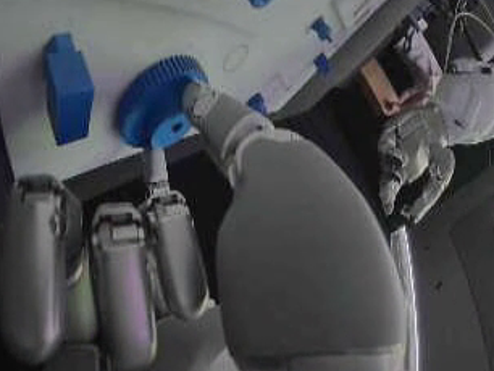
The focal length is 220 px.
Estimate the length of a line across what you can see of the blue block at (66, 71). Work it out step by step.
Real size ≈ 3.3 cm
Edges: (61, 33), (76, 141)
Size in the image = √((76 − 61)² + (141 − 33)²) = 109 px
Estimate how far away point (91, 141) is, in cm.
12.3
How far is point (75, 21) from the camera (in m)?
0.060
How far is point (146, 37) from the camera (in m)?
0.090
